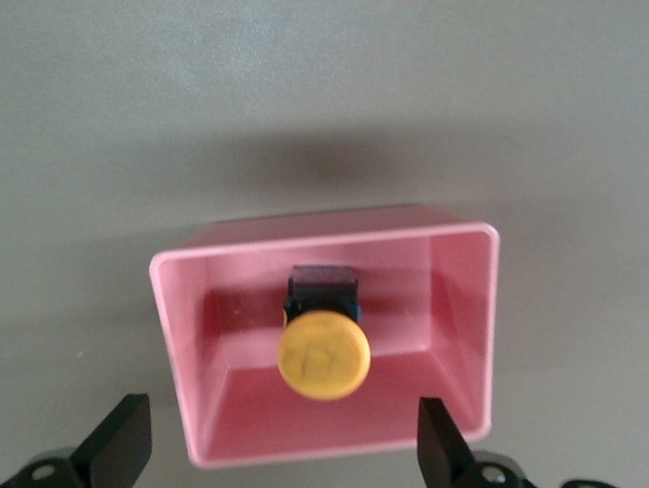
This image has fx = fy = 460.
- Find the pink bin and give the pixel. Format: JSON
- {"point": [328, 232]}
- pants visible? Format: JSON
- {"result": false}
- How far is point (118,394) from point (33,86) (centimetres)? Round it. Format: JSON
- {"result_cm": 18}
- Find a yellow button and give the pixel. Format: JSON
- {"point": [324, 356]}
